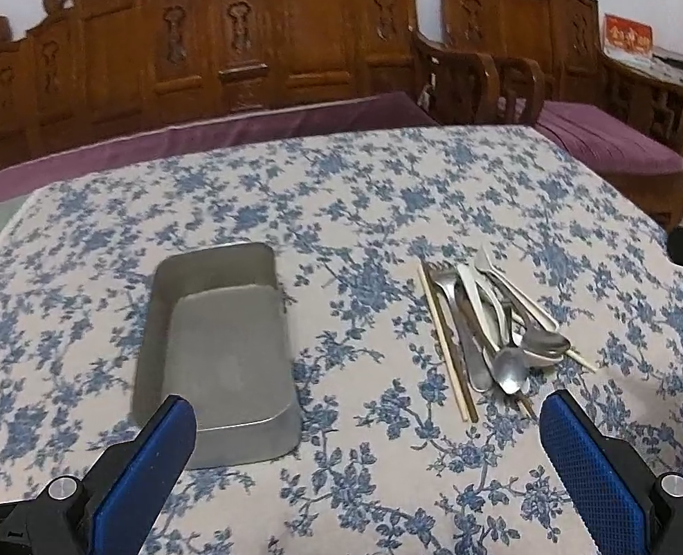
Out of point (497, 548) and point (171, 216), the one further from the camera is point (171, 216).
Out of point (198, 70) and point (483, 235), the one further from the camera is point (198, 70).
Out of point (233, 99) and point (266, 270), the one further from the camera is point (233, 99).
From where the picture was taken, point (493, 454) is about 28.7 cm away.
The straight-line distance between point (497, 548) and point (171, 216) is 56.2 cm.
